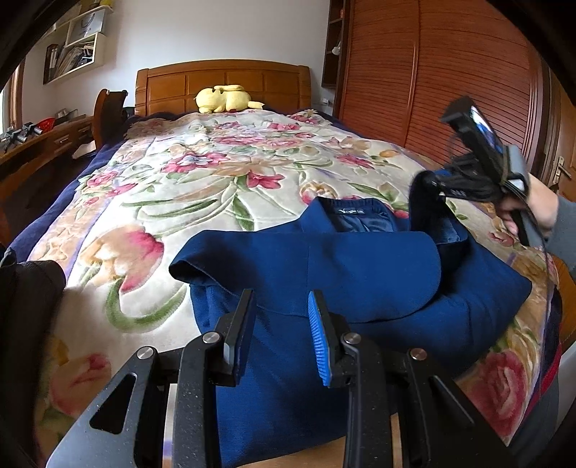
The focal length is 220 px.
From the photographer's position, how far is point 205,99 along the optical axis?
113.9 centimetres

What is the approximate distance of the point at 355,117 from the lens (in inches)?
50.41

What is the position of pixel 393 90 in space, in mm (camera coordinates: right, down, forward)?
(617, -834, 902)

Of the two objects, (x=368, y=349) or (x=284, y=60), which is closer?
(x=368, y=349)

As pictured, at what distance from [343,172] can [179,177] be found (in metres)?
0.417

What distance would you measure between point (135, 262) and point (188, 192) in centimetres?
21.0

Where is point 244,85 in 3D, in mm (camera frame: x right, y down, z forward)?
(-275, -1170, 1353)

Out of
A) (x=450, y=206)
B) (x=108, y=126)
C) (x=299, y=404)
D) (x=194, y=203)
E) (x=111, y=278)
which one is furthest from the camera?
(x=108, y=126)

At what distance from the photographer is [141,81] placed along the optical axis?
105.0 centimetres

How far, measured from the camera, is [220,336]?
7.6cm

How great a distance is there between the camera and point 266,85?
140.6 centimetres

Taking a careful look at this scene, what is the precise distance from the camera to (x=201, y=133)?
91.5 cm

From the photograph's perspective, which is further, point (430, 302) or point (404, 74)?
point (404, 74)

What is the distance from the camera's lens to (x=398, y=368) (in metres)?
0.063

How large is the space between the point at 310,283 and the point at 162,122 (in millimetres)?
1395

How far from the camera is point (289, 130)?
1.014m

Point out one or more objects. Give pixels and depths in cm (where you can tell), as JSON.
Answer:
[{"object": "wooden headboard", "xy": [223, 77], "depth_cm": 127.3}, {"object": "dark blue coat", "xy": [342, 274], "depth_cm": 17.4}, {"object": "dark garment", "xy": [29, 288]}, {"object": "desk", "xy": [40, 144]}, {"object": "floral blanket", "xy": [173, 187], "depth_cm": 42.1}, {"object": "louvred wooden wardrobe", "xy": [450, 72]}]

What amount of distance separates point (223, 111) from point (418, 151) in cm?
116.9
